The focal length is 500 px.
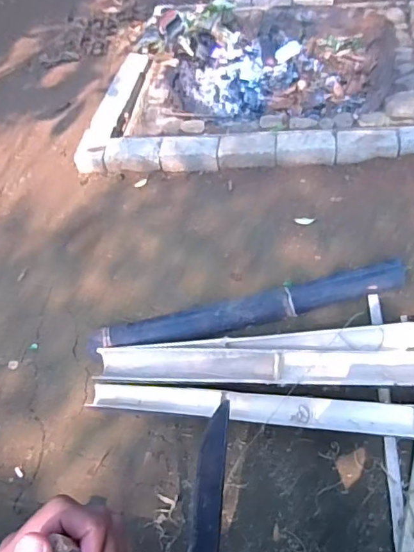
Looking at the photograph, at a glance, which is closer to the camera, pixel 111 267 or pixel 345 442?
pixel 345 442

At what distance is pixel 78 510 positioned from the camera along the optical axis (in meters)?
0.245

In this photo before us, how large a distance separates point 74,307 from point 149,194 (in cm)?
56.2

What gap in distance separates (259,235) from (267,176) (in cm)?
31.7

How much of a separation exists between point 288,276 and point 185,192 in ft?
1.913

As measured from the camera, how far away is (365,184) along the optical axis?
70.29 inches

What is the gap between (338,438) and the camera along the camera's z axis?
112.7cm

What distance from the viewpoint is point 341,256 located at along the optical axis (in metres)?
1.566

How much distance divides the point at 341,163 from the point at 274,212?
13.74 inches

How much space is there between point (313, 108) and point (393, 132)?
0.594m

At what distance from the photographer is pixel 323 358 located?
1249mm

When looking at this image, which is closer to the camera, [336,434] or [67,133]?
[336,434]

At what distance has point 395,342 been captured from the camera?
4.072 ft

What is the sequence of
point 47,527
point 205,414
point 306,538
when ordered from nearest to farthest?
point 47,527 < point 306,538 < point 205,414

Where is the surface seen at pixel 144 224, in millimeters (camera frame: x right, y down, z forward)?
(-211, -173, 1843)

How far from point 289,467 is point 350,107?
1.738m

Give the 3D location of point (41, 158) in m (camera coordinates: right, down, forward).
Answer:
(-0.661, -0.463, 2.207)

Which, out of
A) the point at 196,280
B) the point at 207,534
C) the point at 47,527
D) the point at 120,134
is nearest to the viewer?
the point at 47,527

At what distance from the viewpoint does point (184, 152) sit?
77.72 inches

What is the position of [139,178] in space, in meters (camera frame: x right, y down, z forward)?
(-0.247, -0.358, 2.015)

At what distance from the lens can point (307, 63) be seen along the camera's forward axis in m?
2.495

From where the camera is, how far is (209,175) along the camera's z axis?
195.5 cm

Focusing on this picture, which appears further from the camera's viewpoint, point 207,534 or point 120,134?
point 120,134
